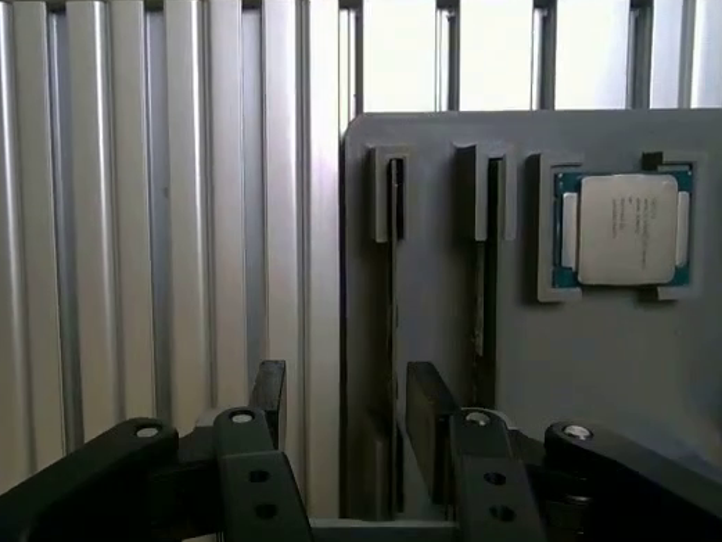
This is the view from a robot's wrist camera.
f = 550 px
<question>Before I do anything, I need to know how wide the square silver chip is.</question>
<answer>3.7 cm.</answer>
<question>The square silver chip is how far from the camera?</question>
<answer>20.5 cm.</answer>
